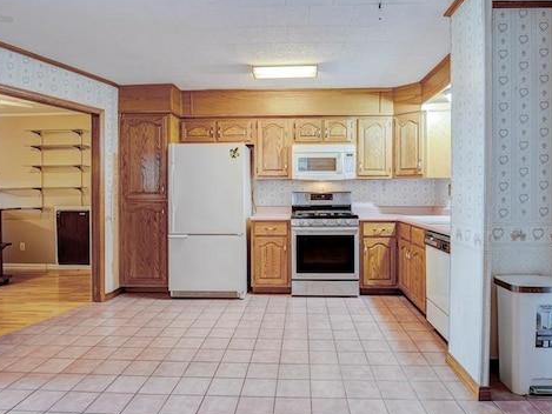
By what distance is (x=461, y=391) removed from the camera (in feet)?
6.95

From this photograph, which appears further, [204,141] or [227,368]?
[204,141]

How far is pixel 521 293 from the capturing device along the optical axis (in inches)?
78.8

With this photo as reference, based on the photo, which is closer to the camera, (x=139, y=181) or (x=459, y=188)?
(x=459, y=188)

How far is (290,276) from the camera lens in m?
4.06

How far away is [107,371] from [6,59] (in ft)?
8.50

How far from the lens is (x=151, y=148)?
404 centimetres

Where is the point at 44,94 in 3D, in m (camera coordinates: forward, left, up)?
(3.25, 2.11, 1.03)

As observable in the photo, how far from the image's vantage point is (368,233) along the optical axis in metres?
3.96

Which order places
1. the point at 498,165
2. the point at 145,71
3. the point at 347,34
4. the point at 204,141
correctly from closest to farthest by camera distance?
the point at 498,165
the point at 347,34
the point at 145,71
the point at 204,141

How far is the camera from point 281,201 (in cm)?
459

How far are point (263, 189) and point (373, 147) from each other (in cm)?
147

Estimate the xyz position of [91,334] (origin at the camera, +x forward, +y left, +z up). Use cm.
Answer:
(305, 153, -105)

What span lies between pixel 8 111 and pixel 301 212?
461 cm

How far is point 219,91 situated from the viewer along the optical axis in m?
4.20

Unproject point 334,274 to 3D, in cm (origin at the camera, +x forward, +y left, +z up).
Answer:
(396, -65, -74)

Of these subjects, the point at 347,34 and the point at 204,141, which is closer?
the point at 347,34

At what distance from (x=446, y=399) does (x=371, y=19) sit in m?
2.40

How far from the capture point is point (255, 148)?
14.0ft

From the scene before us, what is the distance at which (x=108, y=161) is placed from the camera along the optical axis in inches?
156

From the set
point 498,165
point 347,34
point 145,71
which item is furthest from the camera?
point 145,71

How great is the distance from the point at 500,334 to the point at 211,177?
9.61 feet

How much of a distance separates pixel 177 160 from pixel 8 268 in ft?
11.9
